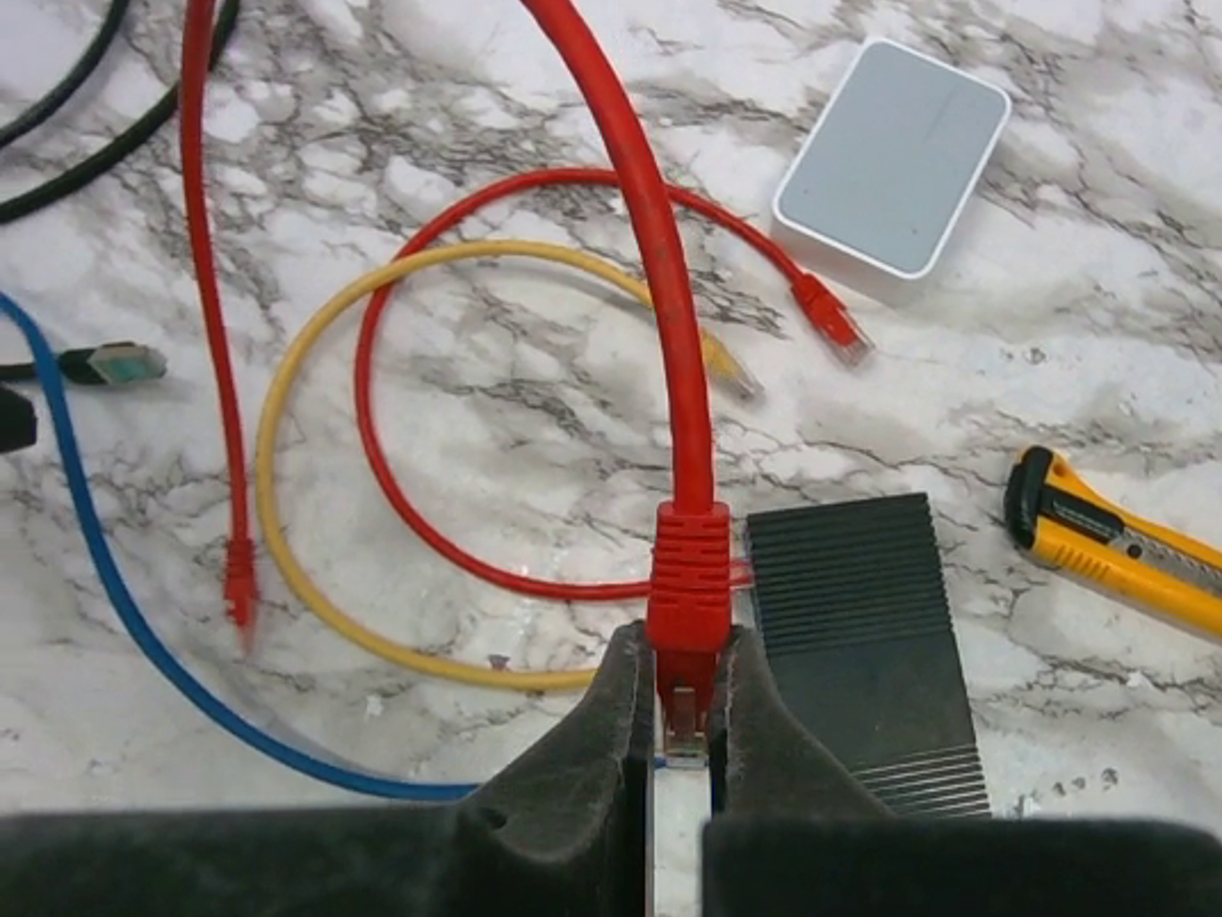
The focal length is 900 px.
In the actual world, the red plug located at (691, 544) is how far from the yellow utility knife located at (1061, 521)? 9.1 in.
